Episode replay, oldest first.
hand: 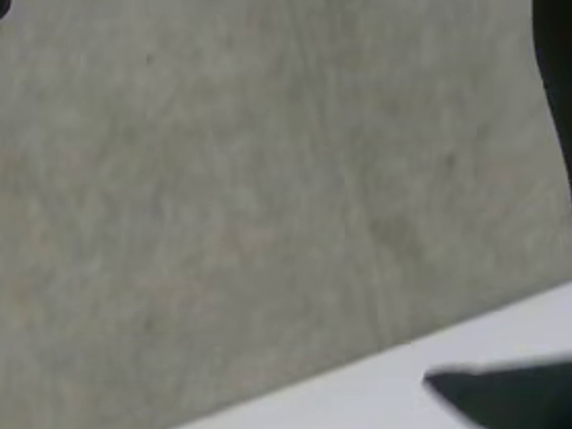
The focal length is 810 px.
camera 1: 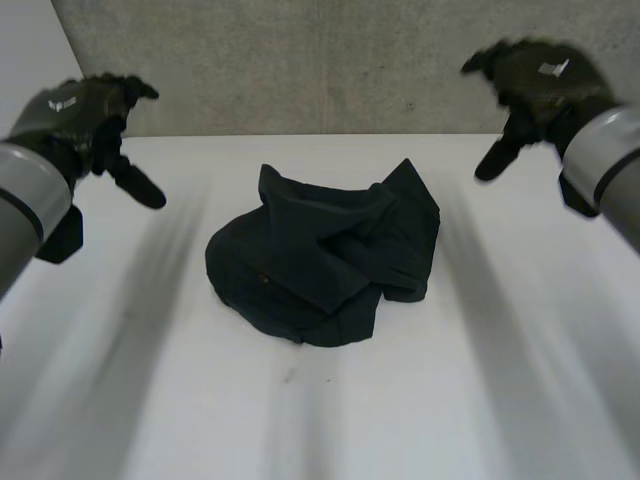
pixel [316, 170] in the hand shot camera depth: 73.5 centimeters
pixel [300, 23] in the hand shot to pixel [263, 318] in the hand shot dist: 26.4 centimeters
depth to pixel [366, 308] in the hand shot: 76.6 centimeters
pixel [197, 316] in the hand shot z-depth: 72.5 centimeters
